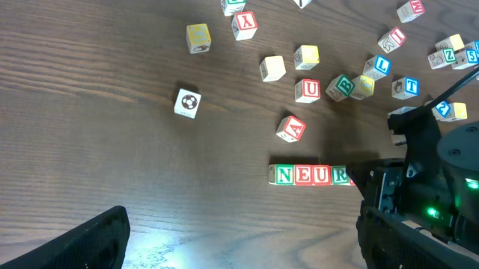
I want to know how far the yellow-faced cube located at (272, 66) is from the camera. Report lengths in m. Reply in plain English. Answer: The estimated depth of the yellow-faced cube located at (272, 66) from the camera is 0.378 metres.
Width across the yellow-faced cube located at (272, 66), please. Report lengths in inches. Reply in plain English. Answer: A gripper closing on the yellow-faced cube located at (272, 66) needs an opening of about 1.6 inches.
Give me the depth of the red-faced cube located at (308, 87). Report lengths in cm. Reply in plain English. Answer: From the lens, the red-faced cube located at (308, 87) is about 38.9 centimetres away.
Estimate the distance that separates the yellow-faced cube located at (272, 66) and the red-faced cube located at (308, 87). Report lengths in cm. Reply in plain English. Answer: The actual distance between the yellow-faced cube located at (272, 66) and the red-faced cube located at (308, 87) is close to 6.8 centimetres.
